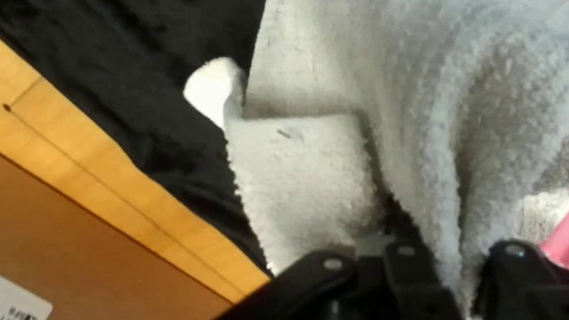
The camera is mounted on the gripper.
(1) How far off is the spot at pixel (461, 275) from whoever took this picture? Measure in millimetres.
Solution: 123
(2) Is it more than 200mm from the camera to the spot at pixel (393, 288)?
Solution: Nope
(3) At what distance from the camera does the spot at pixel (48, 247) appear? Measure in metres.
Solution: 0.375
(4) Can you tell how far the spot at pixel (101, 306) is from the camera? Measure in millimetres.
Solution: 376
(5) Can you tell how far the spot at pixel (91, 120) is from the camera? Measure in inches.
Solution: 13.9
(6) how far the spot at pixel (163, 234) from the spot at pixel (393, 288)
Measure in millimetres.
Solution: 338
